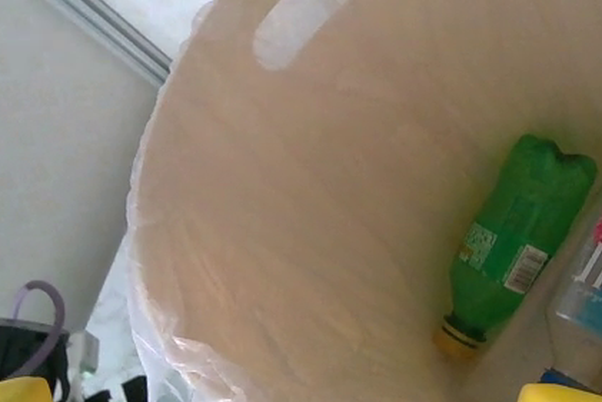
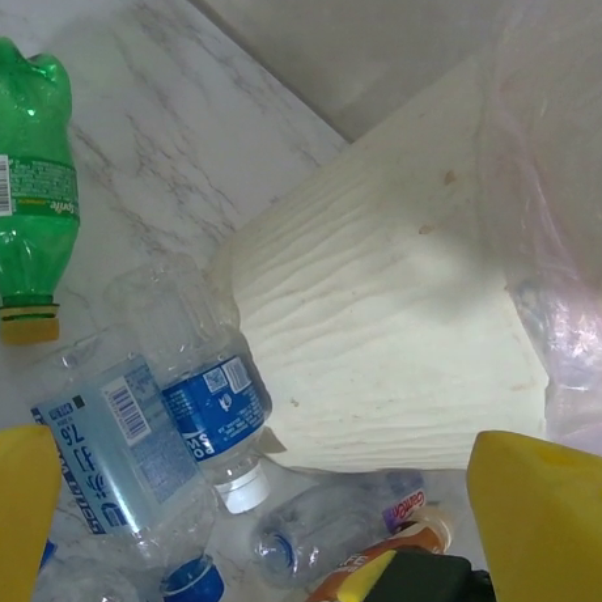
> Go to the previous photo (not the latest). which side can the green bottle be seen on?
right
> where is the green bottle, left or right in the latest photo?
left
